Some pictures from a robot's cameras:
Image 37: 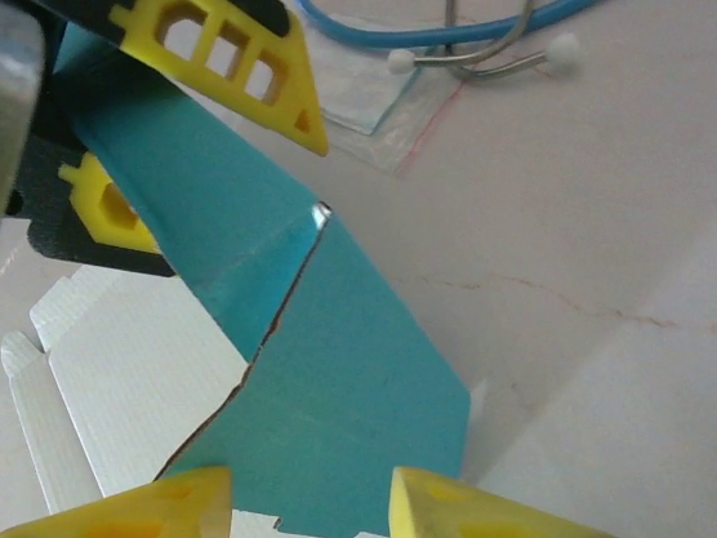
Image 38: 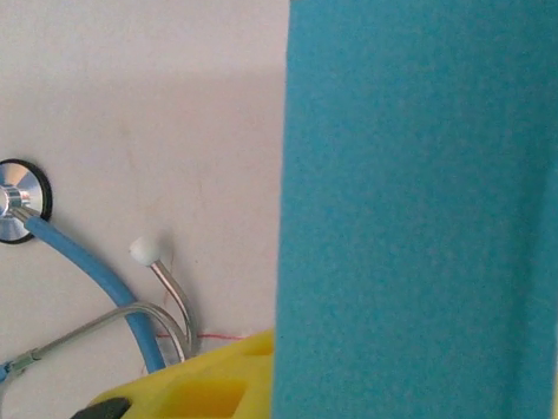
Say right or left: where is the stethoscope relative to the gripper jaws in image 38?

Left.

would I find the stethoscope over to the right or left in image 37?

Right.

